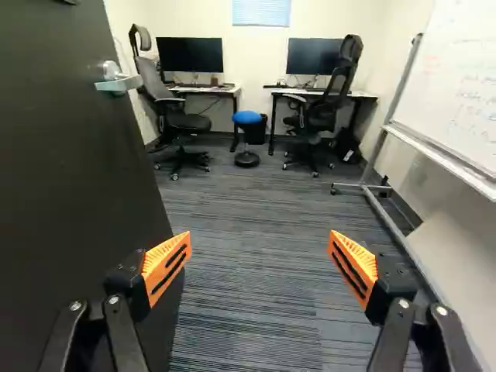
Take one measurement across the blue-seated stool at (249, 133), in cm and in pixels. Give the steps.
Physical size ≈ 61.5 cm
Endpoints: (249, 111), (249, 167)
Size in the image = 167 - 111 = 56 px
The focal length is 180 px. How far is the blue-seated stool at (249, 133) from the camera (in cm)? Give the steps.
Depth = focal length · physical size / size in the image = 180 · 61.5 / 56 = 197.7 cm
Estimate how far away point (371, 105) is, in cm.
224.7
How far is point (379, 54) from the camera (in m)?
2.171
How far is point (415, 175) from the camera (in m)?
1.491
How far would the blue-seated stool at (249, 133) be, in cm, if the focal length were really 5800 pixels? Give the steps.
Depth = focal length · physical size / size in the image = 5800 · 61.5 / 56 = 6369.6 cm
